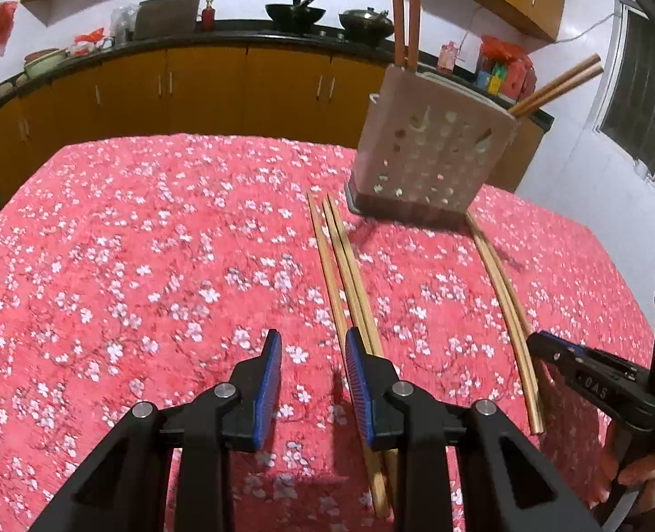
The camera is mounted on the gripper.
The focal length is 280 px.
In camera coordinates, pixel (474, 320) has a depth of 0.202 m.
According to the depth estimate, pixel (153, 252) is 0.181 m from the camera.
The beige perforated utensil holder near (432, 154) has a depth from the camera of 0.217 m.
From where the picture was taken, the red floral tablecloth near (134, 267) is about 0.168 m away.
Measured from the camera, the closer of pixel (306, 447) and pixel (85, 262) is pixel (306, 447).
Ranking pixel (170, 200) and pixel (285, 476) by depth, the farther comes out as pixel (170, 200).
